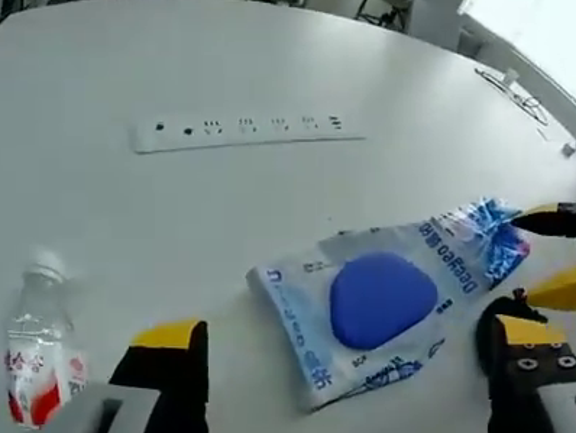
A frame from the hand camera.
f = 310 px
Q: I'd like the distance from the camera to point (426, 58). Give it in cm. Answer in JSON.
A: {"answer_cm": 80.9}
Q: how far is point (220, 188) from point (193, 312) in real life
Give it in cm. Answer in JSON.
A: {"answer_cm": 12.0}
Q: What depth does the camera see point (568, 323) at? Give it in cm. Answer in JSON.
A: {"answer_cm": 26.9}
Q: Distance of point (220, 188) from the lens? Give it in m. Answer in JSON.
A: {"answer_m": 0.282}
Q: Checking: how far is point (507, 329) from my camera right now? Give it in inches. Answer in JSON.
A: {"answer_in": 3.3}
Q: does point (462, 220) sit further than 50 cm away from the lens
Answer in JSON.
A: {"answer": false}
